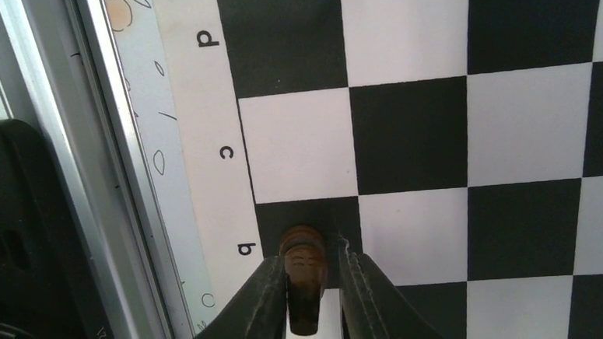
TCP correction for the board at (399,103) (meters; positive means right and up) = [0.02, 0.04]
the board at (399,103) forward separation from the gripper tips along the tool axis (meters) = 0.03
